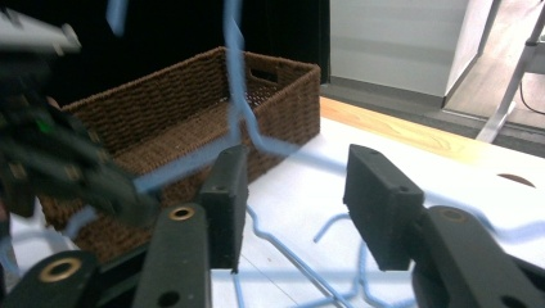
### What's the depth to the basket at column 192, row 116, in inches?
Somewhere near 23 in.

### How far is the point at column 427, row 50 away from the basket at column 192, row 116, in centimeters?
I get 145 cm.

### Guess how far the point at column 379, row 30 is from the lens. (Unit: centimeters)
Depth: 161 cm.

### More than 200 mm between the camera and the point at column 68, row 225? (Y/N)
Y

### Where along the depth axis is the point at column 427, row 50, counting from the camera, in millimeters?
Looks like 1505 mm.

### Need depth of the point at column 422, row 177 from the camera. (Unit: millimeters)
It's 380 mm away.

